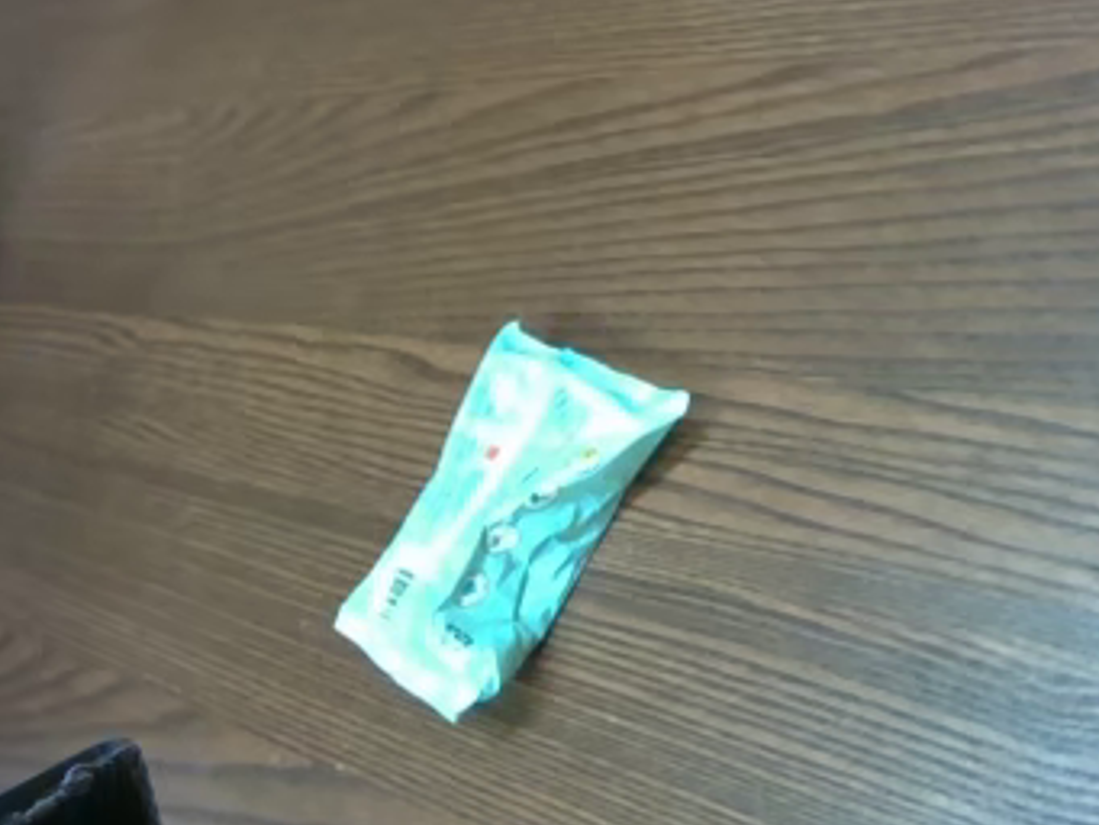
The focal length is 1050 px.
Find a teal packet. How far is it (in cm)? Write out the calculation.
Pixel: (562, 427)
Edge pixels: (397, 682), (597, 362)
Size in the image = sqrt((597 - 397)^2 + (682 - 362)^2) = 377 px
True size ≈ 12.5 cm
Distance from the camera = focal length * true size / size in the image = 1050 * 12.5 / 377 = 34.8 cm
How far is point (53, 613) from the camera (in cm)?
47.8
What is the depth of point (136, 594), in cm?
45.4
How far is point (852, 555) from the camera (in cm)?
30.6
